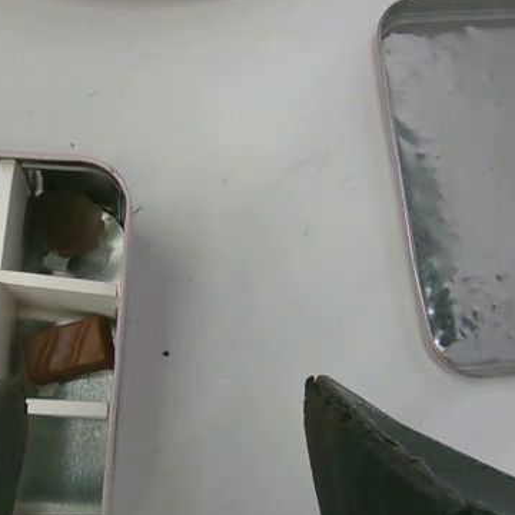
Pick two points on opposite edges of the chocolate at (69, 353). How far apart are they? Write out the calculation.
True span ≈ 2.0 cm
Opposite edges: (62, 325), (76, 376)
Span in the image = √((76 - 62)² + (376 - 325)²) = 53 px
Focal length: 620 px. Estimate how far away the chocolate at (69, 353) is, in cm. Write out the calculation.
Depth = focal length · true span / span in the image = 620 · 2.0 / 53 = 23.4 cm
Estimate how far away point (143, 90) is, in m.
0.289
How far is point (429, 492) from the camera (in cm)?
7.9
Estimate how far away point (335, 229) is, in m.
0.286
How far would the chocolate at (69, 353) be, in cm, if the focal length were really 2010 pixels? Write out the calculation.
Depth = focal length · true span / span in the image = 2010 · 2.0 / 53 = 75.8 cm
